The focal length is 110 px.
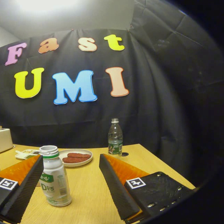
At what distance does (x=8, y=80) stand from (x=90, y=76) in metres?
0.80

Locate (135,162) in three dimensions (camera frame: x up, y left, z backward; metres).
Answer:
(-0.231, -0.116, -0.424)

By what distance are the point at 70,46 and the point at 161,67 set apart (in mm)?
858

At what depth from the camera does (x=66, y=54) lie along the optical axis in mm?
838

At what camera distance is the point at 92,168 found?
1.286 feet

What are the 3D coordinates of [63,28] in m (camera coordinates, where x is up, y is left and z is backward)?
(1.268, 0.486, -1.008)

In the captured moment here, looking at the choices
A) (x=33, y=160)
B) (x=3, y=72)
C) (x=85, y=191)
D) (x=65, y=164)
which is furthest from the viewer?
(x=3, y=72)

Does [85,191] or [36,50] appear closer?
[85,191]

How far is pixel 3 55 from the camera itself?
68.3 cm

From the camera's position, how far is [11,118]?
2.301 ft

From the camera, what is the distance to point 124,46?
3.160 feet

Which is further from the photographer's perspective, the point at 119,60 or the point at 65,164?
the point at 119,60

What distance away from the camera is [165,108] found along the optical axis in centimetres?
87.3

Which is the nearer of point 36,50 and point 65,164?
point 65,164

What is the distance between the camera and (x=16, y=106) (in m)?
0.72

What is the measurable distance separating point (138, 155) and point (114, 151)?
0.419 ft

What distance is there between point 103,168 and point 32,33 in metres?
1.96

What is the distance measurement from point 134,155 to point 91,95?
588mm

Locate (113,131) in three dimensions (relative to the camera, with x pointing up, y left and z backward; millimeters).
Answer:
(-88, -10, -462)

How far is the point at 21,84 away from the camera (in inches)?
29.08

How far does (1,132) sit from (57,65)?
0.76m

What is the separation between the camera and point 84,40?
0.88 m

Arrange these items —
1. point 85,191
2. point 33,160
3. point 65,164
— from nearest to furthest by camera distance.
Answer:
point 33,160 → point 85,191 → point 65,164
